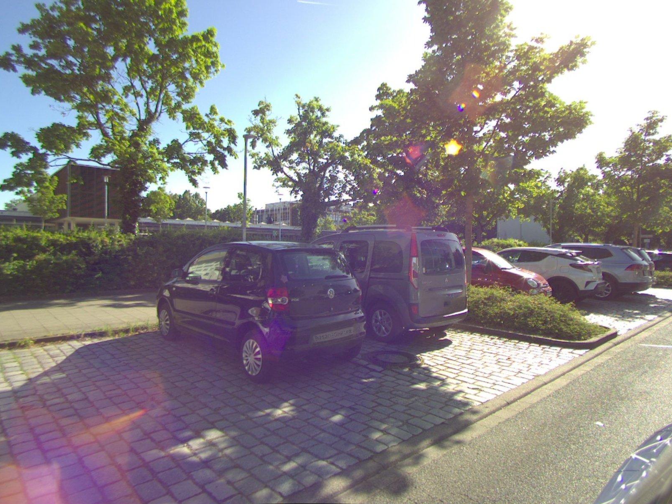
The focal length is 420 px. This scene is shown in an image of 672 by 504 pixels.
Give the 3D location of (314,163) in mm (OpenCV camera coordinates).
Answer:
(-948, -3676, 17902)

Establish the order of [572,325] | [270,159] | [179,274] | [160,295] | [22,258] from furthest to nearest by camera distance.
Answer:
[270,159] > [22,258] > [572,325] > [160,295] > [179,274]

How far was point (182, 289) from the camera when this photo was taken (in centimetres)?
599

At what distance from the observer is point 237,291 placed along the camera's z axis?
495 centimetres

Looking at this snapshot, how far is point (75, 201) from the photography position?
35965 mm

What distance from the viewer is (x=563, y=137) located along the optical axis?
27.4 feet

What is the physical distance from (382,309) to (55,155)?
38.3 ft

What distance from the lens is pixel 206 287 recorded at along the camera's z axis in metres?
5.51

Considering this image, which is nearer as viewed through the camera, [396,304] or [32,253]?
[396,304]

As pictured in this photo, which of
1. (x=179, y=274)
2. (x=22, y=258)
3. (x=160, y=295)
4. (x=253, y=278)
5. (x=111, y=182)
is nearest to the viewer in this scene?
(x=253, y=278)

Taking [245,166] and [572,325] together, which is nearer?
[572,325]

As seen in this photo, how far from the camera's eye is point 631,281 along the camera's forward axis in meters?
12.6

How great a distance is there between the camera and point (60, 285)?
9.60m

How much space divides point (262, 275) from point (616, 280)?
12190 mm

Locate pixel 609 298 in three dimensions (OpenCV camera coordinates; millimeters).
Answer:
(7984, 1305, 12776)

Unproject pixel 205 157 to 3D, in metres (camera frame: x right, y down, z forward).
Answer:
(-4.54, -3.17, 14.19)

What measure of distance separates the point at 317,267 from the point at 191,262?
2.07m

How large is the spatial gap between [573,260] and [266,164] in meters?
12.0

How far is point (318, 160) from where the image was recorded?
16286 mm

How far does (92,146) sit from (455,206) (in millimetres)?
24354

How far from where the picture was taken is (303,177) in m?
14.9

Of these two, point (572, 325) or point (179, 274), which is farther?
point (572, 325)

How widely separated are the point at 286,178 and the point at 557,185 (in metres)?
26.2
